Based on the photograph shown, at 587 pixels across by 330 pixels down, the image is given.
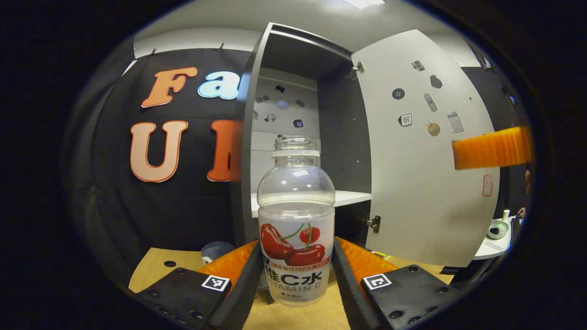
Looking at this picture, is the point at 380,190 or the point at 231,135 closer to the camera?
the point at 380,190

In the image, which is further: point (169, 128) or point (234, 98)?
point (234, 98)

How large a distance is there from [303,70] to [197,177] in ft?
2.36

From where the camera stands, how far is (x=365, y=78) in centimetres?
41.8

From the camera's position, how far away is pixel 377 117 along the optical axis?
0.39 meters

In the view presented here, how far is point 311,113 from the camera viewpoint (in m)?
0.68

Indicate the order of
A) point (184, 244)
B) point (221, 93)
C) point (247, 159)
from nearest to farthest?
point (247, 159), point (184, 244), point (221, 93)

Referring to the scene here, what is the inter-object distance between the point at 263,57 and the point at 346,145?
526mm

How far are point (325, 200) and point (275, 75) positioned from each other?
729 millimetres

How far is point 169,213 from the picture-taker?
0.51 meters

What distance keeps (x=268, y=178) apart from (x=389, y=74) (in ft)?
1.61

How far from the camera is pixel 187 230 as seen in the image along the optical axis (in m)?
0.53

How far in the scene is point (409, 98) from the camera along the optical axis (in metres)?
0.29

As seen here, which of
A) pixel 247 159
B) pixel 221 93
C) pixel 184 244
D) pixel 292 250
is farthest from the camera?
pixel 221 93

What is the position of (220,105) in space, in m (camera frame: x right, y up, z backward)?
(-0.361, 0.335, -0.668)

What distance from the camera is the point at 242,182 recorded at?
243 millimetres

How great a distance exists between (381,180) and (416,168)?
0.369 feet

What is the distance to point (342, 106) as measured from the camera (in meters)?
0.54

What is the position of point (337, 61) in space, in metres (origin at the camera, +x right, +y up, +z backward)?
(0.173, 0.478, -0.486)

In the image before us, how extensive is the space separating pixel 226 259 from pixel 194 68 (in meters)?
1.02

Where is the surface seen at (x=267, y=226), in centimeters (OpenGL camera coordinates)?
(-1.8, -4.9, -10.2)

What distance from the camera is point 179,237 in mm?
512

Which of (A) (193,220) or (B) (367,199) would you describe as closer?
(B) (367,199)
